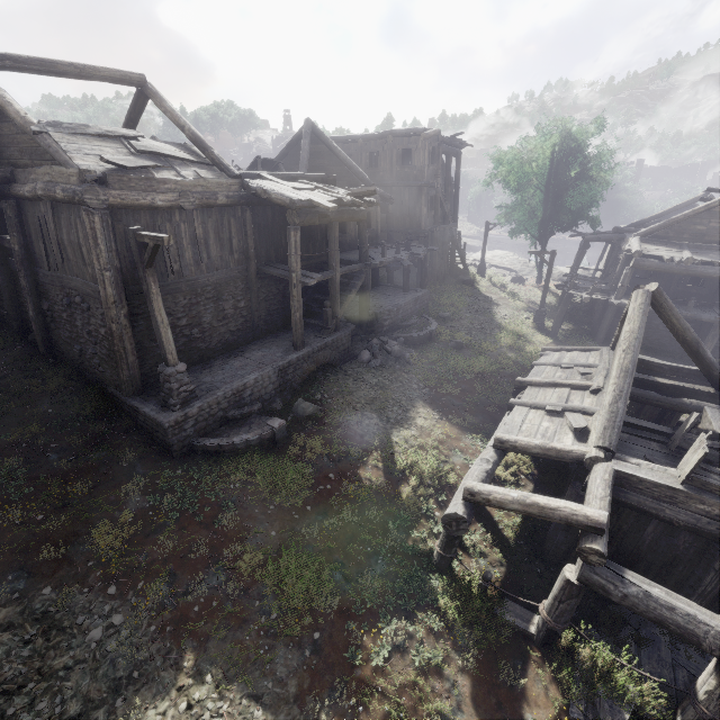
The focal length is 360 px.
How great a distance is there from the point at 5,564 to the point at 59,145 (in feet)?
31.9

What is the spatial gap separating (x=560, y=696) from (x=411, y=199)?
23.7 meters

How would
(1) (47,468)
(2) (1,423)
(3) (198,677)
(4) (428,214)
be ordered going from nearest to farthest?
(3) (198,677) → (1) (47,468) → (2) (1,423) → (4) (428,214)

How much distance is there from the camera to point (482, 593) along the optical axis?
784 centimetres

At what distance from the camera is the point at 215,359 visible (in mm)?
13203

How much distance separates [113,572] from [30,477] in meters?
3.66

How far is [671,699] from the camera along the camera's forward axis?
6.32m

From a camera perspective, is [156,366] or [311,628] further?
[156,366]

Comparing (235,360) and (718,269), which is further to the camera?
(718,269)

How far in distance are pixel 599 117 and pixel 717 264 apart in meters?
17.9

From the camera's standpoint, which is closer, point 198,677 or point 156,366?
point 198,677

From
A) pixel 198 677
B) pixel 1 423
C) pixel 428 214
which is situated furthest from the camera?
pixel 428 214

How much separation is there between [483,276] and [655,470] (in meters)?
27.9

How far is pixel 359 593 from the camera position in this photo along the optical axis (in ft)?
25.3

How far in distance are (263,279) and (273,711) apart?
41.4 feet

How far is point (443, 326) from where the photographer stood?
20.2 metres

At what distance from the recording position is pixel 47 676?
586cm

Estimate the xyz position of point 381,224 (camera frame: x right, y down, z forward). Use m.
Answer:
(1.53, -9.43, 25.03)

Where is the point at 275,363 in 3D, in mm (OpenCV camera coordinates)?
(-2964, 137, 12562)

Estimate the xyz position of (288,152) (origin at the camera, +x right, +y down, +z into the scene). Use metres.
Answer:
(-4.27, -12.41, 21.53)

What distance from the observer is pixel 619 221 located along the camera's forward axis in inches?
2399

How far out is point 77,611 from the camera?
21.9 feet

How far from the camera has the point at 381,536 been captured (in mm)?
9008
